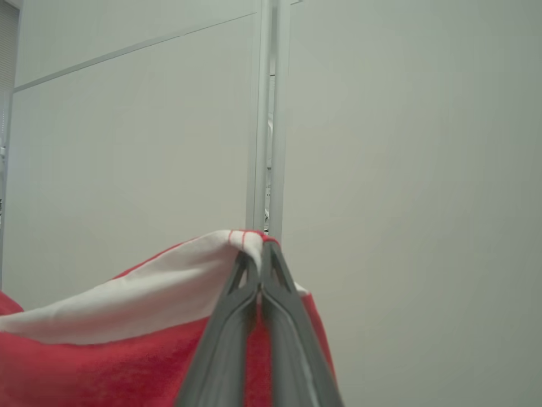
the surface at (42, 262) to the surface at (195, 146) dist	67.7 cm
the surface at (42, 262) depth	84.5 cm
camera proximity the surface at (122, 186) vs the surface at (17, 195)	the surface at (122, 186)
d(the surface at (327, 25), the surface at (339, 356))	62.1 cm
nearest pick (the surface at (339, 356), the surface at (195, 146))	the surface at (339, 356)
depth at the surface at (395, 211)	48.5 cm
